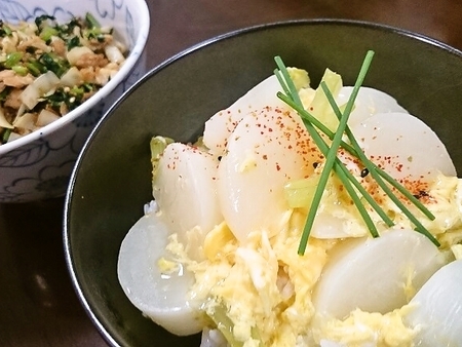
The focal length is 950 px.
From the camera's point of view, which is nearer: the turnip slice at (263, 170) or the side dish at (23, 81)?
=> turnip slice
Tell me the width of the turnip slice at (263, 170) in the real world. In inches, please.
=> 1.0
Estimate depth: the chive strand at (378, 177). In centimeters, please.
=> 25.9
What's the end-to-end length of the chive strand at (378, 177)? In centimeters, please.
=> 5.2
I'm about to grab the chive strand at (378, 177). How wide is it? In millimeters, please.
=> 3
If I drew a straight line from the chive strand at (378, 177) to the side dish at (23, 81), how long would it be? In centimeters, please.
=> 13.0
